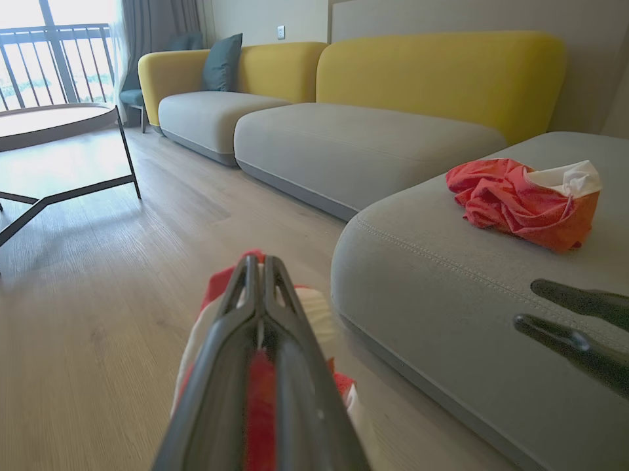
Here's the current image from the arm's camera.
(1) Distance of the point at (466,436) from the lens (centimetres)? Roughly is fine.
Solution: 63 cm.
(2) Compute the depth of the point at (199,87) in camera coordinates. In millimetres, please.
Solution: 2487 mm.
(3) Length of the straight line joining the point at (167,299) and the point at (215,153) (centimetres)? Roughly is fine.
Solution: 116 cm.
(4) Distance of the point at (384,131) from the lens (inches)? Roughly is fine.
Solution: 46 in.
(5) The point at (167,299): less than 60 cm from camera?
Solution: Nope.
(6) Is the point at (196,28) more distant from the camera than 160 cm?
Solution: Yep.
